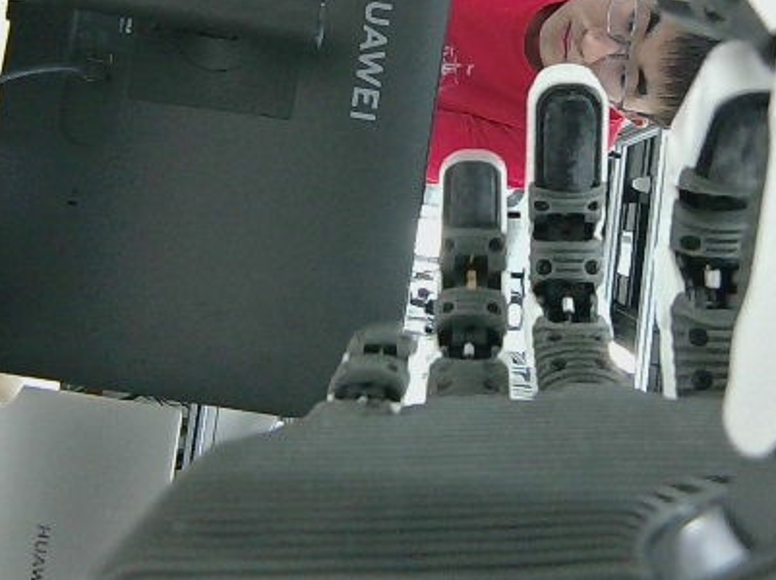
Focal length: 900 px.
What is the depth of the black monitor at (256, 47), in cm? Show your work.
Actual size ≈ 32.2 cm
Opposite edges: (11, 12), (438, 74)
Size in the image = √((438 − 11)² + (74 − 12)²) = 431 px
Depth = focal length × actual size ÷ size in the image = 900 × 32.2 ÷ 431 = 67.2 cm
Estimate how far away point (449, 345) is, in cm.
20.6
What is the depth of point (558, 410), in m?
0.120
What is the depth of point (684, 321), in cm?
19.2
